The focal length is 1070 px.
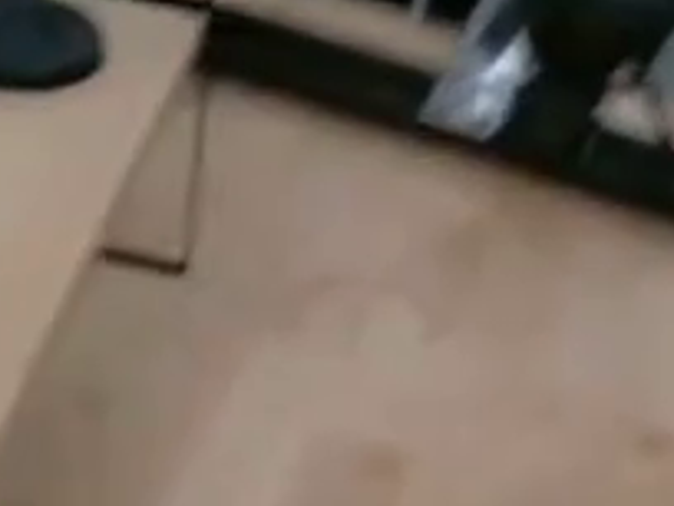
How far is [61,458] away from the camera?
47.2 centimetres

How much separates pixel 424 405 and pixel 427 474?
47 millimetres

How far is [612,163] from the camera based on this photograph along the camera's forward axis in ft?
2.369

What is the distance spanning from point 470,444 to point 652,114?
1.208 feet

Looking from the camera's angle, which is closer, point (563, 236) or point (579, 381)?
point (579, 381)

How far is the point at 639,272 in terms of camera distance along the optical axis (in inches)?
26.07

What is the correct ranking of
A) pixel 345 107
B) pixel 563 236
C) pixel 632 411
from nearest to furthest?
pixel 632 411, pixel 563 236, pixel 345 107

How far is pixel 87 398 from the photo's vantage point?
0.502m

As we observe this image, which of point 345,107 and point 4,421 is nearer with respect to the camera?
point 4,421

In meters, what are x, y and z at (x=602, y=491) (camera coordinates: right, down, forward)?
(0.130, 0.116, 0.509)

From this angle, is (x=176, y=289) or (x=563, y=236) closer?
(x=176, y=289)

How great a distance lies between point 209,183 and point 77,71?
22.2 centimetres

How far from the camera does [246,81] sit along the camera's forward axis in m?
0.757

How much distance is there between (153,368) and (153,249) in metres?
0.093

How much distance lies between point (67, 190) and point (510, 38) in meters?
0.510

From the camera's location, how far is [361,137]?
0.729m

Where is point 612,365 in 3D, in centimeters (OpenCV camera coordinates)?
(15.3, 6.3, 58.7)

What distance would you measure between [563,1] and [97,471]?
0.403m

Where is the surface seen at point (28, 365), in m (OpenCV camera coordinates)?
(-0.090, 0.033, 0.313)

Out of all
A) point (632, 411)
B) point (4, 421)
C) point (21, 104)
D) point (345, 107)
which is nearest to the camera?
point (4, 421)

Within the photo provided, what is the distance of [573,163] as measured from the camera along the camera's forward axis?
719 millimetres

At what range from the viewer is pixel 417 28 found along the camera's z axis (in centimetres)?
86.1

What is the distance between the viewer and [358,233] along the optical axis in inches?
25.29
